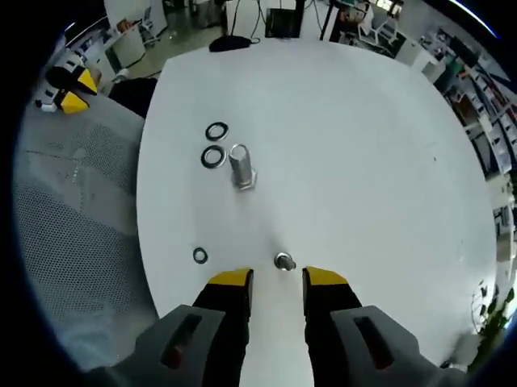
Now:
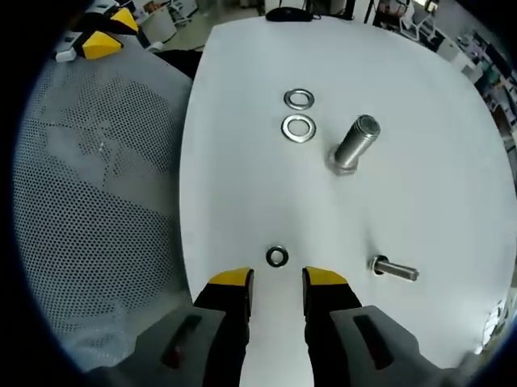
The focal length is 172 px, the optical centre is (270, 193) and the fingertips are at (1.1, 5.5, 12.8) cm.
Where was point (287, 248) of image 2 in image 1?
[205, 248]
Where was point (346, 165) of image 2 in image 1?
[244, 182]
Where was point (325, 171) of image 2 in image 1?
[231, 188]
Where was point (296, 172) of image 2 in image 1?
[210, 192]
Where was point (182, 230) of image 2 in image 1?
[141, 247]
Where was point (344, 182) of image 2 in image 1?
[246, 195]
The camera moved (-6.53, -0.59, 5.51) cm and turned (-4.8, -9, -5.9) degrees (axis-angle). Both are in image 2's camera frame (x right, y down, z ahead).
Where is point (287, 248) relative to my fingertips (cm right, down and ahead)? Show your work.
In image 1: (205, 248)
Lens distortion: too large to triangulate
Depth by eye ~ 14.4 cm
Right of the camera ~ 1.4 cm
Down from the camera ~ 4.8 cm
From the fingertips = (right, down, depth) - fingertips = (1.4, 4.8, 14.4) - (1.1, 5.5, 12.8) = (0.3, -0.7, 1.6) cm
Is that point where the fingertips would close? no
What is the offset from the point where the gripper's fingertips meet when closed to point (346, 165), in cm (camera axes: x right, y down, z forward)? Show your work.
In image 1: (244, 182)
Lens distortion: too large to triangulate
Depth by eye ~ 13.9 cm
Right of the camera ~ 6.7 cm
Down from the camera ~ -2.5 cm
From the fingertips = (right, down, depth) - fingertips = (6.7, -2.5, 13.9) - (1.1, 5.5, 12.8) = (5.6, -8.0, 1.1) cm
Is that point where the fingertips would close? no
